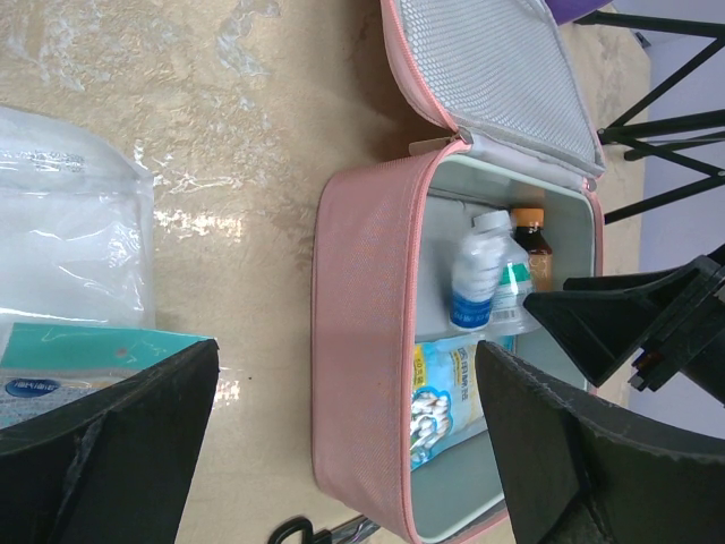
In the approach direction, what's the distance between the fingertips and the small bottle located at [529, 218] in m?
~0.22m

does the tool need to go right to center on the white bottle located at [479, 260]
yep

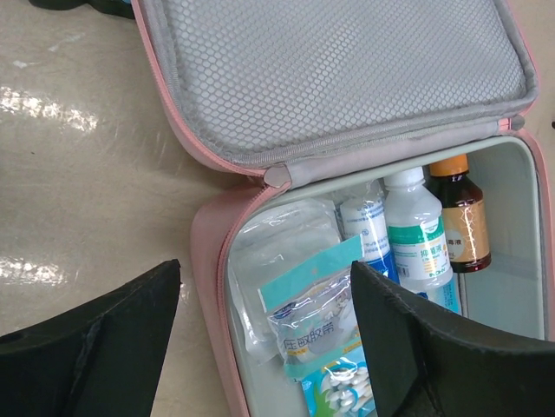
In the approach direction, what's the distance between the fingertips and the white plastic bottle located at [413, 210] in m?
~0.08m

does the tool need to go right to center on the brown amber bottle located at [461, 197]
yep

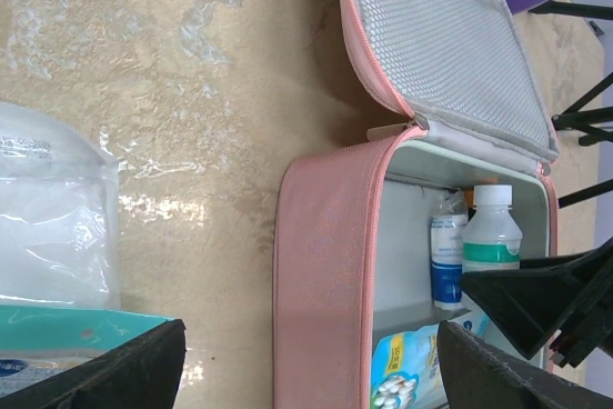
In the approach direction, what's the distance between the fingertips and the white bottle located at [493, 233] in m?
~0.15m

does the tool need to go right to center on the teal packet located at [407, 381]
yep

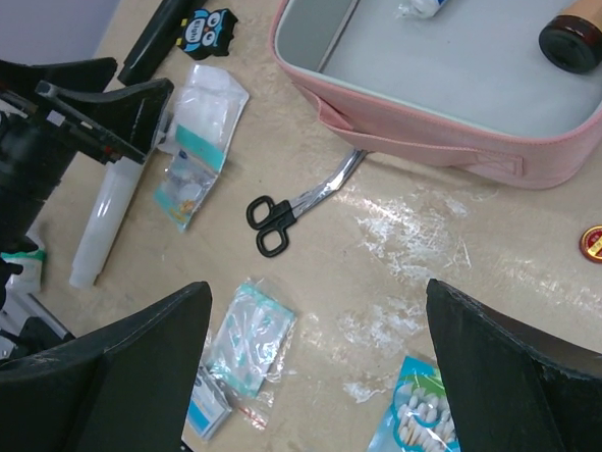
In the approach direction, what's the distance between the fingertips and the kit in m?
~0.23m

does the tool need to go right to center on the kit
yep

